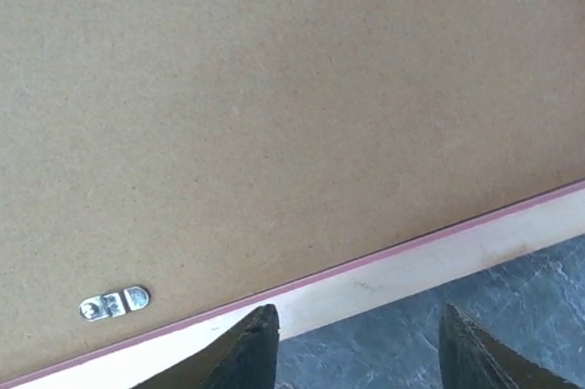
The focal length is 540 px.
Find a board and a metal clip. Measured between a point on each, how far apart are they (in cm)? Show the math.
Board: at (244, 129), depth ≈ 17.3 cm
Metal clip: at (112, 304), depth ≈ 17.8 cm
Difference across the image ≈ 7.2 cm
Depth difference = 17.8 - 17.3 = 0.5 cm
Distance = √(difference across the image² + depth difference²) = √(7.2² + 0.5²) = 7.2 cm
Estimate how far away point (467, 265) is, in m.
0.194
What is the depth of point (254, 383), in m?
0.116
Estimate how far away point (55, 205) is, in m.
0.170
